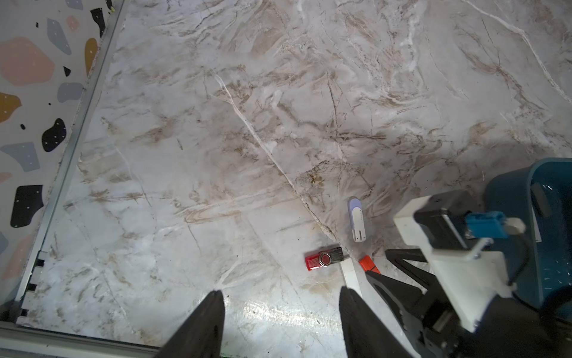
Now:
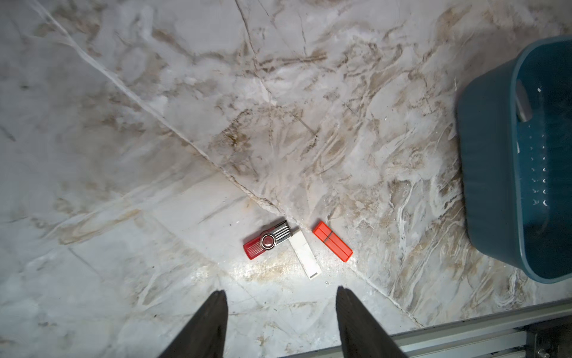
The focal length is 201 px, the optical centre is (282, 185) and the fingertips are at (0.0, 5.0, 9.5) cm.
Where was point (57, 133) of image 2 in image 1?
[207, 150]
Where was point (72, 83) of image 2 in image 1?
[225, 123]
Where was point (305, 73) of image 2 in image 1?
[369, 145]
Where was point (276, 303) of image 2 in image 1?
[320, 316]
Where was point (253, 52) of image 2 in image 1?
[336, 126]
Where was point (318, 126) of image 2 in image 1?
[374, 182]
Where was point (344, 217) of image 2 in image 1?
[385, 257]
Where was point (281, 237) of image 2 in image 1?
[334, 259]
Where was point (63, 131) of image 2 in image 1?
[210, 149]
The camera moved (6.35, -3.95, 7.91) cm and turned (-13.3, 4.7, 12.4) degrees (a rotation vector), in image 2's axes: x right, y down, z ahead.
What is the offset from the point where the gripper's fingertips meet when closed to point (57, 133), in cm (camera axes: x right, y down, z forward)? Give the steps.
Same point in image 1: (207, 150)
Lens distortion: small
Without the rotation = (207, 150) rotated by (13.3, -4.7, -12.4) degrees = (170, 118)
Disparity in x = 170 − 57 = 113 px
Pixels from centre = 170 − 282 = -112 px
Depth = (focal length × move right − pixels from centre × move ahead) / disparity = (201 × 6.35 − (-112) × 7.91) / 113 = (1276.35 − (-885.92)) / 113 = 2162.27 / 113 = 19.1 cm
Right of the camera ≈ -21.4 cm
Down from the camera ≈ -4.7 cm
Offset = (right, down, depth) − fingertips = (-21.4, -4.7, 19.1) − (0.0, 5.0, 9.5) = (-21.4, -9.7, 9.6) cm
Is that point where the fingertips would close? no
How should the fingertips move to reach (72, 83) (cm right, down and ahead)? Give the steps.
Same point in image 1: (225, 123)
Lens distortion: small
Without the rotation = (225, 123) rotated by (13.3, -4.7, -12.4) degrees = (181, 83)
Disparity in x = 181 − 72 = 109 px
Pixels from centre = 181 − 282 = -101 px
Depth = (focal length × move right − pixels from centre × move ahead) / disparity = (201 × 6.35 − (-101) × 7.91) / 109 = (1276.35 − (-798.91)) / 109 = 2075.26 / 109 = 19.0 cm
Right of the camera ≈ -19.9 cm
Down from the camera ≈ -9.1 cm
Offset = (right, down, depth) − fingertips = (-19.9, -9.1, 19.0) − (0.0, 5.0, 9.5) = (-19.9, -14.1, 9.5) cm
Is that point where the fingertips would close? no
